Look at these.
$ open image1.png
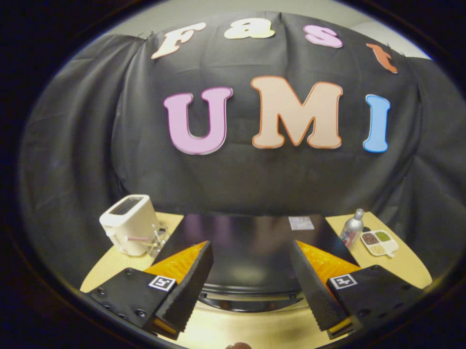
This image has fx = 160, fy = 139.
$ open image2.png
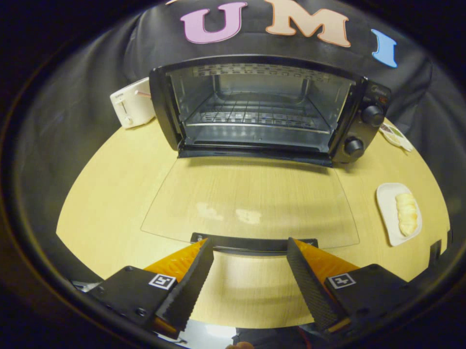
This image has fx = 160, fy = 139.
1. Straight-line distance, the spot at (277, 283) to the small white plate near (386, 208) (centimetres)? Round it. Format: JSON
{"result_cm": 25}
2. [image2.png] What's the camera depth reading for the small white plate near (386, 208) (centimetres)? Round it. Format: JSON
{"result_cm": 18}
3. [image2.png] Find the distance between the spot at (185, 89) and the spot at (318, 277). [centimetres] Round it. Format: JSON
{"result_cm": 31}
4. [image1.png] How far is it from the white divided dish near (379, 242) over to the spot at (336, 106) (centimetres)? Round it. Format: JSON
{"result_cm": 60}
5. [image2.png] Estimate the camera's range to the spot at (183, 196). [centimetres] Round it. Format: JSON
{"result_cm": 24}
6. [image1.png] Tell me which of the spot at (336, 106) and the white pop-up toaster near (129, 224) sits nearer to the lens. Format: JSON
{"result": "white pop-up toaster near (129, 224)"}
